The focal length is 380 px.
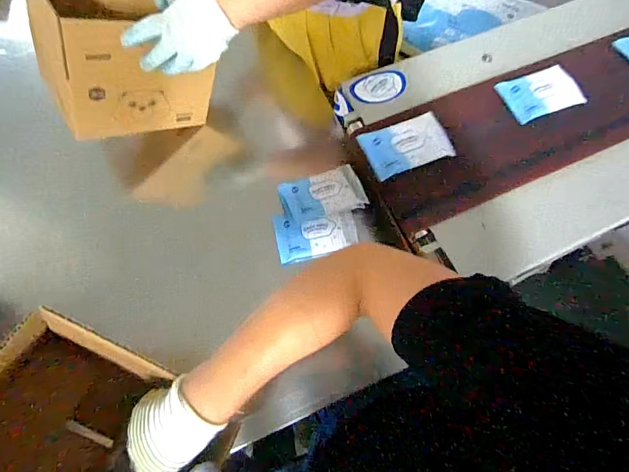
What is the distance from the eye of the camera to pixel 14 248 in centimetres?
117.7

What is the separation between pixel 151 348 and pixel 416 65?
957 millimetres

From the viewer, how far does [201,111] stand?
2.336 ft

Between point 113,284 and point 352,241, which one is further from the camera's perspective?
point 113,284

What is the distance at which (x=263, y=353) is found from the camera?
34.7 cm

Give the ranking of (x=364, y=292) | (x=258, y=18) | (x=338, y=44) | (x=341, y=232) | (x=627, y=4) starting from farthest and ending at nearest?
(x=627, y=4) > (x=338, y=44) > (x=341, y=232) > (x=258, y=18) > (x=364, y=292)

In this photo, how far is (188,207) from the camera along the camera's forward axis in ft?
3.312

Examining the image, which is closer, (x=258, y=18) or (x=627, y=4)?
(x=258, y=18)

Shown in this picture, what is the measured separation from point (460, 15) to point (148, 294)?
1264 millimetres

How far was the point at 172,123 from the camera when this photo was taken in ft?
2.289

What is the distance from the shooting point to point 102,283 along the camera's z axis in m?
1.052

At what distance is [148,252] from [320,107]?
0.594 m

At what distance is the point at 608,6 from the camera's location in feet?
3.061

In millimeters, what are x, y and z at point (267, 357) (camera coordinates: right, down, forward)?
(-43, 111, 347)

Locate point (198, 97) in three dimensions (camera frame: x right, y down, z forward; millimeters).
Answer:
(-209, -249, 683)

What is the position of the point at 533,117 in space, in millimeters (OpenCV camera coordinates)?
(392, -212, 679)

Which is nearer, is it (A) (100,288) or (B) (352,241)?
(B) (352,241)

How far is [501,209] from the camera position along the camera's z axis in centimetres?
66.7

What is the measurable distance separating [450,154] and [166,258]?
76.7 centimetres

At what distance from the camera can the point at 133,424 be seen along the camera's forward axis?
1.265 feet

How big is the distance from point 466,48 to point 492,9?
0.631 m

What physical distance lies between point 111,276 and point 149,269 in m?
0.114

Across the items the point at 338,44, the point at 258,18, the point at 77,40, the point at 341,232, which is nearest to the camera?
the point at 77,40
